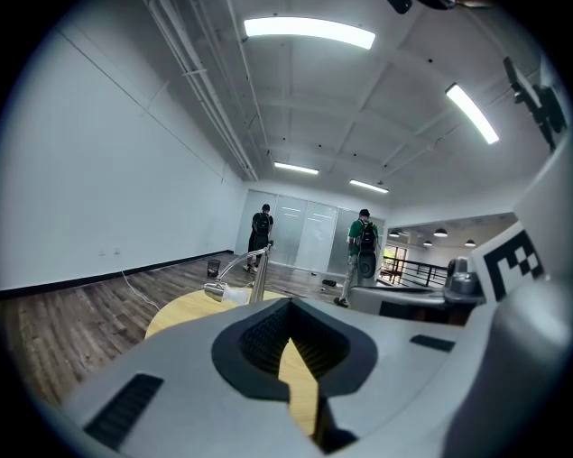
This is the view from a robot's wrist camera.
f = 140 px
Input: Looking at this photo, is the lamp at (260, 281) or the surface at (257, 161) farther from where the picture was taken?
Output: surface at (257, 161)
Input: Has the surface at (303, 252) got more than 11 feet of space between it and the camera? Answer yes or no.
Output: Yes.
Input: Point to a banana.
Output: Not in frame.
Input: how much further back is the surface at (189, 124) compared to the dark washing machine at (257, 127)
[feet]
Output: Dark washing machine not found.
